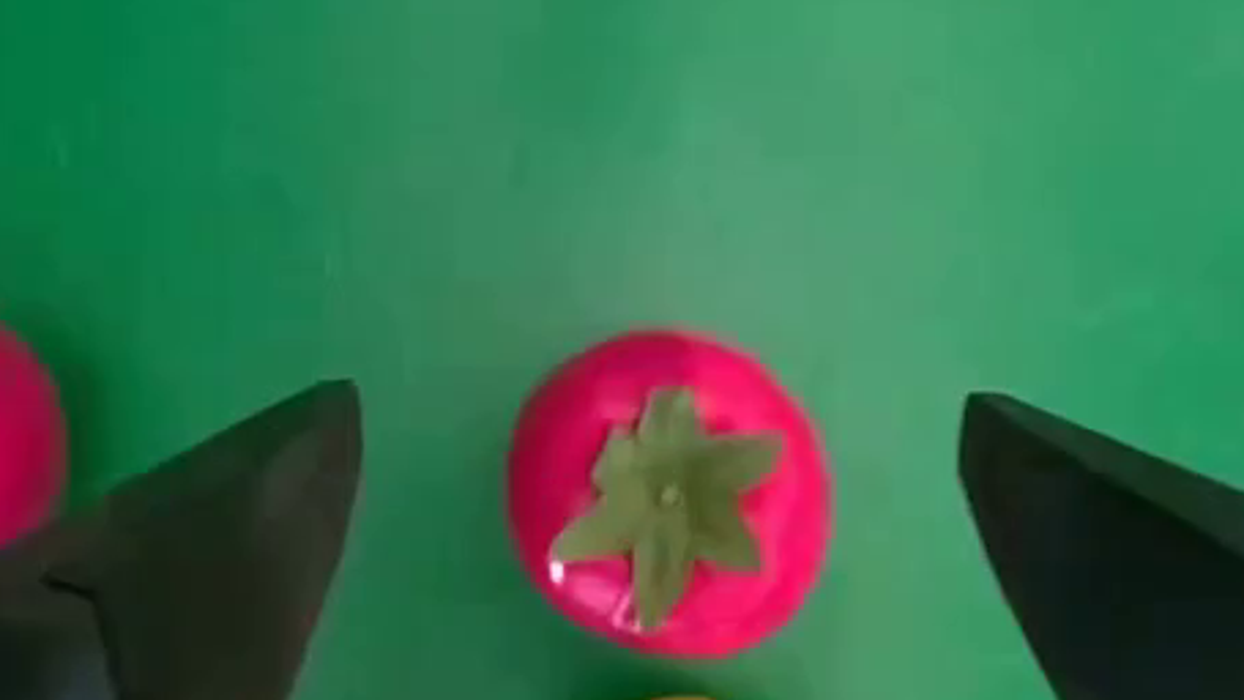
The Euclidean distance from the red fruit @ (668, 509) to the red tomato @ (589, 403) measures 0.026 m.
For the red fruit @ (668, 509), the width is 0.063 m.
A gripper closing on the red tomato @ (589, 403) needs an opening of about 0.063 m.
